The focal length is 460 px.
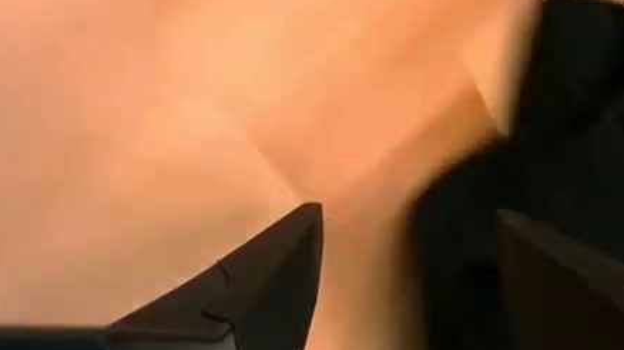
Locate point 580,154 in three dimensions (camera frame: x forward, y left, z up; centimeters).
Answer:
(16.3, -10.0, 0.8)

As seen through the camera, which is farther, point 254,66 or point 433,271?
point 433,271

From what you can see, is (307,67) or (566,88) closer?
(307,67)

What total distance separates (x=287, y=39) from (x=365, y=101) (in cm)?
2.9

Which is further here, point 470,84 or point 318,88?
point 470,84

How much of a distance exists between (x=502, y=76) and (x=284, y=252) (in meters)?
0.12

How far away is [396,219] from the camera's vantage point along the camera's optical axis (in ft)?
0.47

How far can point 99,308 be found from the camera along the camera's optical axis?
0.339 feet

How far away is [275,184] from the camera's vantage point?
0.12 m

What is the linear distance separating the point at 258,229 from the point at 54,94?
53 millimetres

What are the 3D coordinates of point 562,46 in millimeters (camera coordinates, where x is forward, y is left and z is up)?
(165, -95, 49)

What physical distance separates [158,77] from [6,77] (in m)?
0.03

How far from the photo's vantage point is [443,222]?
0.487 ft

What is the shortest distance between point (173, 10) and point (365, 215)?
2.92 inches

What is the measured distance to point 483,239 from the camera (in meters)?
0.15

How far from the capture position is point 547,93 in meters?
0.17

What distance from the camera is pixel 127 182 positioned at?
0.10 metres

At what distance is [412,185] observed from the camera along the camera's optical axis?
5.67 inches

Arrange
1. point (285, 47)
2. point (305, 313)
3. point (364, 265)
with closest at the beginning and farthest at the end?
point (305, 313) < point (285, 47) < point (364, 265)

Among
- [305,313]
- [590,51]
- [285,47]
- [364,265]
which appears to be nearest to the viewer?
[305,313]

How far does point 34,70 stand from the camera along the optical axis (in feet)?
0.30

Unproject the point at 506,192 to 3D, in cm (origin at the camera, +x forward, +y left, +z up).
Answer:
(15.7, -6.8, -0.6)

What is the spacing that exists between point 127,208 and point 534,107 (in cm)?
14.1
